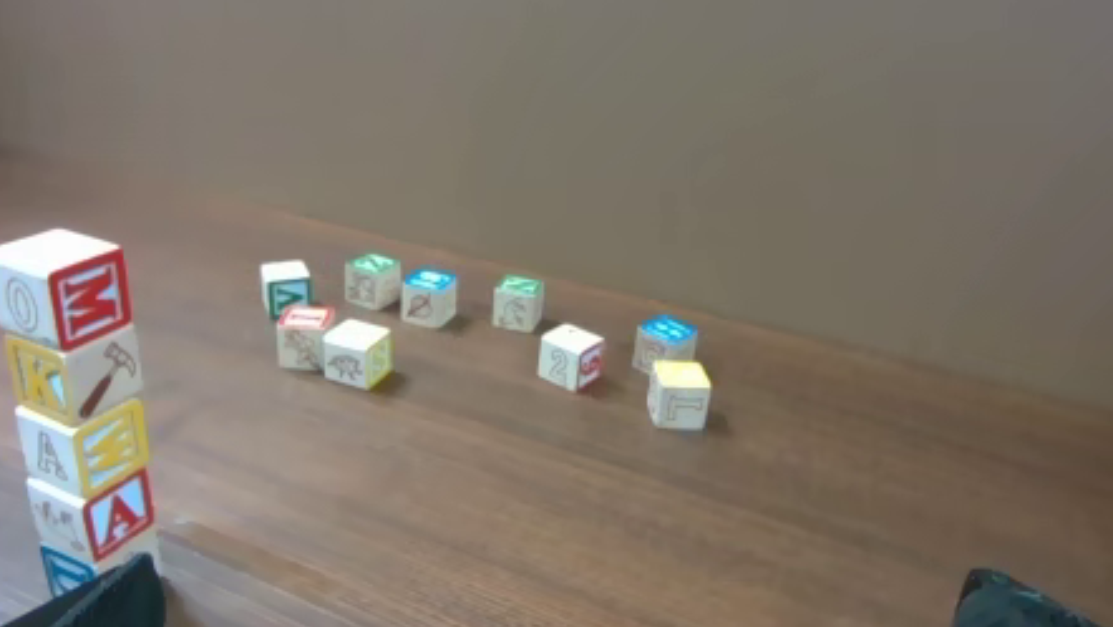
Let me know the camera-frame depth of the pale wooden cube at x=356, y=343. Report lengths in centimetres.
It's roughly 48.9 cm from the lens.

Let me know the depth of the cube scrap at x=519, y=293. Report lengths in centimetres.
It's roughly 58.3 cm from the lens.

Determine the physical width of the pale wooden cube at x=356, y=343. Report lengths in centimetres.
Close to 3.9 cm.

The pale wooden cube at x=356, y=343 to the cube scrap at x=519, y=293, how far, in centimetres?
Estimated: 13.6 cm.

